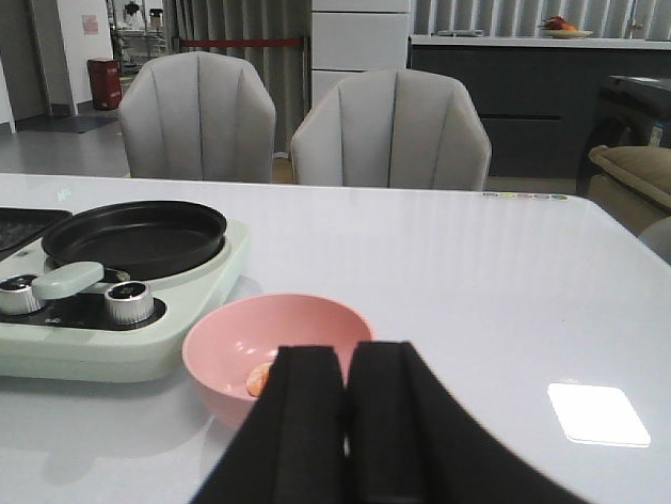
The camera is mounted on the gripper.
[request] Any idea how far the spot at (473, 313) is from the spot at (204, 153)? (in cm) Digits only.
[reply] 145.0
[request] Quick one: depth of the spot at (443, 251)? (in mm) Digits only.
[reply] 667
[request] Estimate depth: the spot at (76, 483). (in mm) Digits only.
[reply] 331
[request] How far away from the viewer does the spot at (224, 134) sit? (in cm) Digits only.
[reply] 175.7
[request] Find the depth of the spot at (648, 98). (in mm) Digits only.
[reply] 1765
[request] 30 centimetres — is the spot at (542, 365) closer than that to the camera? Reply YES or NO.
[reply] NO
